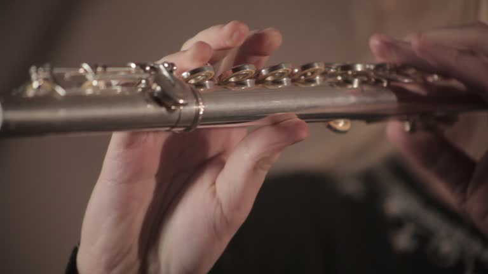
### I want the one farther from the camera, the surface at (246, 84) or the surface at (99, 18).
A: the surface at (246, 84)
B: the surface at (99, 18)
B

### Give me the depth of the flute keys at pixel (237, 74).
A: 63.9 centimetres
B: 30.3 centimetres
B

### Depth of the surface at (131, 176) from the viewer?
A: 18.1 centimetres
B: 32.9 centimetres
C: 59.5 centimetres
B

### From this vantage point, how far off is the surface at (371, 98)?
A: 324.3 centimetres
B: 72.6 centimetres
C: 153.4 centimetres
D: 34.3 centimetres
D

